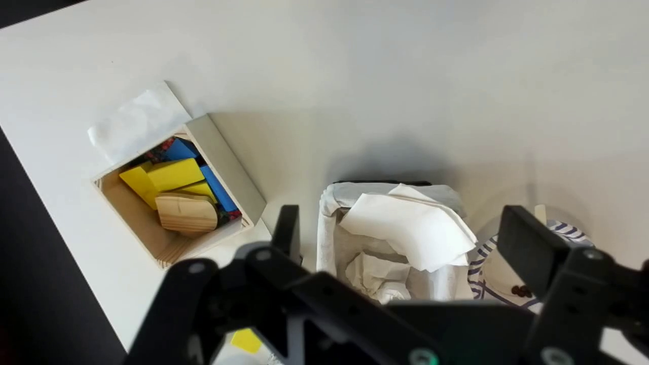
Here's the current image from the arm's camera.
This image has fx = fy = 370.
How far from the camera would you say the spot at (x=111, y=50) is? Approx. 41.2 cm.
Distance, the spot at (x=524, y=189) to the spot at (x=111, y=50)? Approx. 49.4 cm.
How far is the spot at (x=391, y=141) from where the picture was taken? Approx. 42.6 cm.
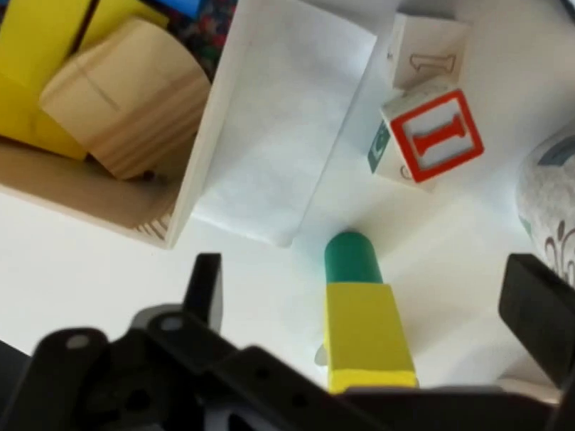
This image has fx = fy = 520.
How far from the camera would you say the spot at (x=204, y=362) is? Approx. 9.7 cm.
Distance, the spot at (x=473, y=394) to the spot at (x=313, y=263)? Approx. 20.6 cm.
How far is the spot at (x=198, y=40) from where the picture was taken? Approx. 25.1 cm.
